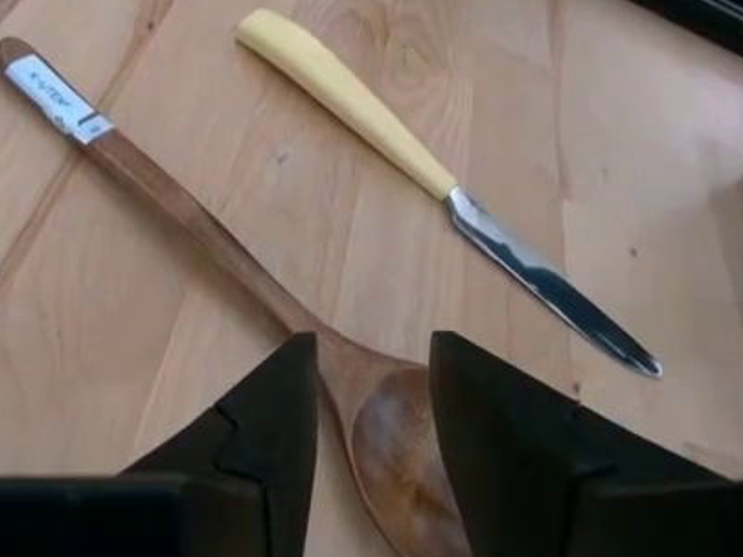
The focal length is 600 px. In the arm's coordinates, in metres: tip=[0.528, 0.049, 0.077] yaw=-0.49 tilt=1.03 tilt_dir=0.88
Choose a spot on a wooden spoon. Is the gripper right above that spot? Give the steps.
Wooden spoon: pixel (377, 385)
Spot straight below the gripper: (268, 468)
Gap right in the image ≈ 0.028 m
Gap up in the image ≈ 0.023 m
Image right, in the arm's axes = (cos(yaw), sin(yaw)) = (cos(-0.49), sin(-0.49)) = (0.882, -0.471)
Image up, in the arm's axes = (-sin(yaw), cos(yaw)) = (0.471, 0.882)
Move = gap right × image right + gap up × image up = 0.028 × (0.882, -0.471) + 0.023 × (0.471, 0.882) = (0.036, 0.007) m
Goal = tip + move = (0.528, 0.049) + (0.036, 0.007) = (0.564, 0.056) m
Length of the move = √(0.036² + 0.007²) = 0.037 m
Lined up (within 0.02 m)? 0.037 ≥ 0.02, so no
